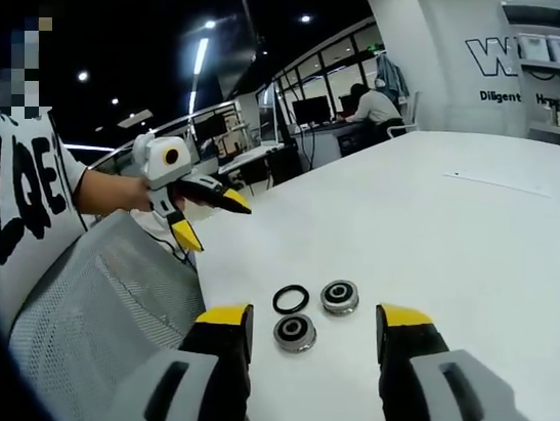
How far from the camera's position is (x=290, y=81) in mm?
4246

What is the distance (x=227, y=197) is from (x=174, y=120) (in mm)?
5240

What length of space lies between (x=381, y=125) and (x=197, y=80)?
338.5 cm

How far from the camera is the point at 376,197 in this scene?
17.14 inches

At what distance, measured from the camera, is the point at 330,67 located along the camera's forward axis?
10.915 feet

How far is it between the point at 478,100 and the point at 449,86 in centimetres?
34.6

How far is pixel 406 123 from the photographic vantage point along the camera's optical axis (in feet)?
6.345

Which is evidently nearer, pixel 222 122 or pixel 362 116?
pixel 362 116

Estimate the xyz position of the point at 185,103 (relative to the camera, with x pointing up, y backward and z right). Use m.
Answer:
(2.358, -4.165, -2.210)

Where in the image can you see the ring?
[291,299]

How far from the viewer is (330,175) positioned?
674 mm

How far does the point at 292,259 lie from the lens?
337 millimetres

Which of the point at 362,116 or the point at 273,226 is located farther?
the point at 362,116

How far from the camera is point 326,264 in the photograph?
11.74 inches

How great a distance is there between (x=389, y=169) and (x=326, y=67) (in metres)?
3.872

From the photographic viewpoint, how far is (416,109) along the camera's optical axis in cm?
180.2

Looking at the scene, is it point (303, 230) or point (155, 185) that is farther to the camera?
point (303, 230)

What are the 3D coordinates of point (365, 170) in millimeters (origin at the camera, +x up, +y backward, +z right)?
(122, -613, 259)
